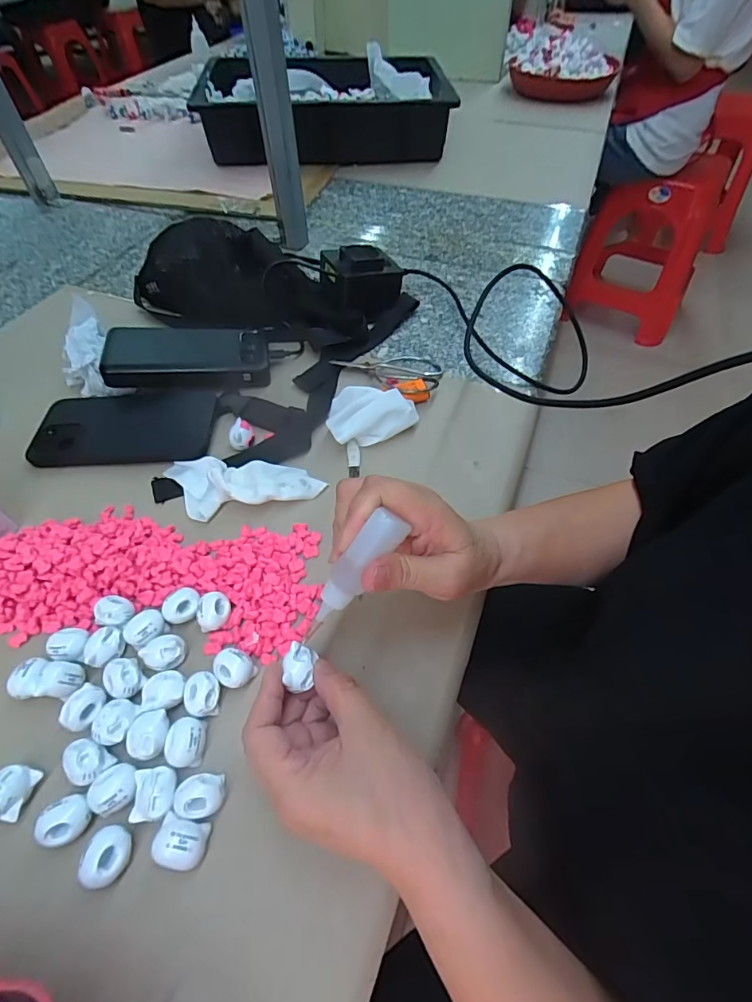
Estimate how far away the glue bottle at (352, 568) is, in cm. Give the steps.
Endpoints: (402, 519), (305, 641)
Physical span ≈ 8.6 cm
Apparent span = √((402 − 305)² + (641 − 519)²) = 156 px
Focal length ≈ 460 px
Depth = focal length × physical span ÷ apparent span = 460 × 8.6 ÷ 156 = 25.4 cm
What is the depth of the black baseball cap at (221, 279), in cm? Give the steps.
Endpoints: (134, 279), (310, 279)
Physical span ≈ 21.0 cm
Apparent span = 310 − 134 = 176 px
Depth = focal length × physical span ÷ apparent span = 460 × 21.0 ÷ 176 = 54.9 cm
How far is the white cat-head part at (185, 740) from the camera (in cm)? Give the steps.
Endpoints: (184, 716), (184, 769)
Physical span ≈ 3.1 cm
Apparent span = 769 − 716 = 53 px
Depth = focal length × physical span ÷ apparent span = 460 × 3.1 ÷ 53 = 26.9 cm
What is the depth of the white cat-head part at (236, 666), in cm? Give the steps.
Endpoints: (217, 653), (248, 683)
Physical span ≈ 2.7 cm
Apparent span = √((248 − 217)² + (683 − 653)²) = 43 px
Depth = focal length × physical span ÷ apparent span = 460 × 2.7 ÷ 43 = 28.9 cm
